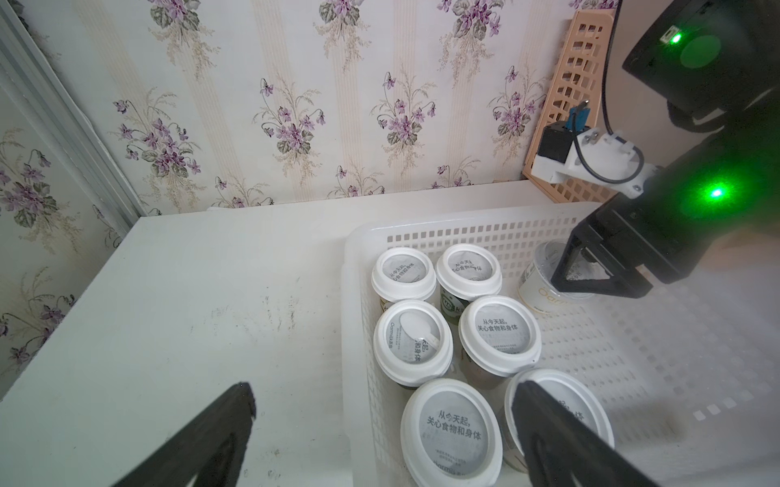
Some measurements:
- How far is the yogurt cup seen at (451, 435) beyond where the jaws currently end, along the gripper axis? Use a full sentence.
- Measured along the approach axis, the fingertips are short of the yogurt cup seen at (451, 435) by 5.3 cm.
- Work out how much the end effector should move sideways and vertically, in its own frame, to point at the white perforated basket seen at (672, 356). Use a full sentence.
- To center the white perforated basket seen at (672, 356) on the tool axis, the gripper moves 29.5 cm to the right and 13.7 cm down.
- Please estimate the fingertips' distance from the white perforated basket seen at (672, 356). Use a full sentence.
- Measured at the fingertips, my distance to the white perforated basket is 35.3 cm.
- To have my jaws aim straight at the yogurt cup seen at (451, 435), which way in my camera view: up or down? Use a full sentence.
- In the wrist camera frame, the gripper points at the yogurt cup seen at (451, 435) by going down.
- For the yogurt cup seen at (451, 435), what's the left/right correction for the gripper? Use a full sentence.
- For the fingers to line up with the yogurt cup seen at (451, 435), the hand should shift 4.7 cm to the right.
